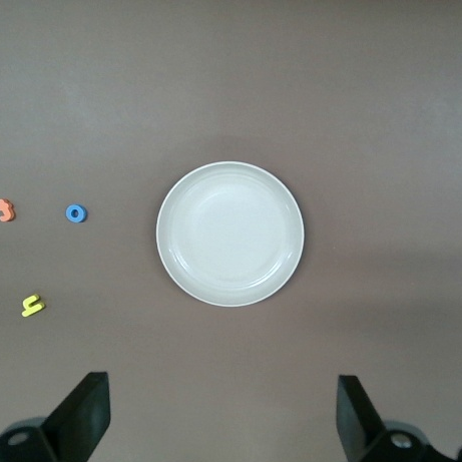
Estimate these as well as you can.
The span of the beige plate from edge to edge is 20 centimetres.
The estimated depth of the beige plate from the camera is 54 centimetres.
